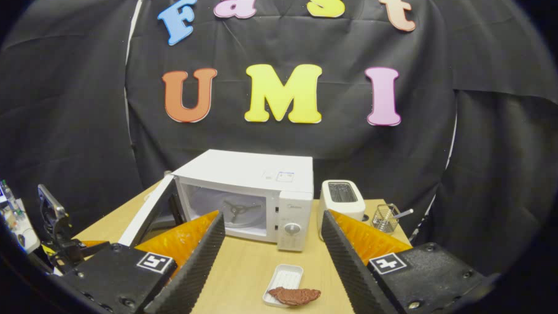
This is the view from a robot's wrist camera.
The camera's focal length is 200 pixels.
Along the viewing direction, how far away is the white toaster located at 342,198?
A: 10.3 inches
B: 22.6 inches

B

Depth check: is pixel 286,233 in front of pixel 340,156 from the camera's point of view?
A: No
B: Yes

B

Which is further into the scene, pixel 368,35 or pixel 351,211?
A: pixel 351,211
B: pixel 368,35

B

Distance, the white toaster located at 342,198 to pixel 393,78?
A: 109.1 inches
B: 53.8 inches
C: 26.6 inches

C

